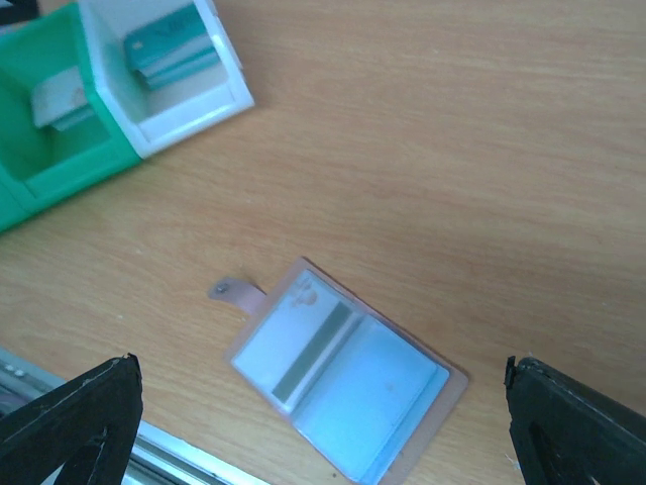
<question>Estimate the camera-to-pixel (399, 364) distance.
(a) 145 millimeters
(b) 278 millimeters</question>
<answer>b</answer>
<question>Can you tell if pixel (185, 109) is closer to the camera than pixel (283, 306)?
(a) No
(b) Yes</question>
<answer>a</answer>
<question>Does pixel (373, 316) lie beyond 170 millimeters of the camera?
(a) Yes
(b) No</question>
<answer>a</answer>
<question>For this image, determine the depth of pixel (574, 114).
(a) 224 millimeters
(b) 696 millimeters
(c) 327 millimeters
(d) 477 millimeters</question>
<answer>c</answer>
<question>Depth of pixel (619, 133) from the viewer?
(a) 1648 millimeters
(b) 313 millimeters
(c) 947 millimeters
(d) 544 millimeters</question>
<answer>b</answer>
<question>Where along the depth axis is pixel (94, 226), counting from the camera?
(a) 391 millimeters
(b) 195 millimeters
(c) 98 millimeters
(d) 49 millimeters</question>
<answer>a</answer>
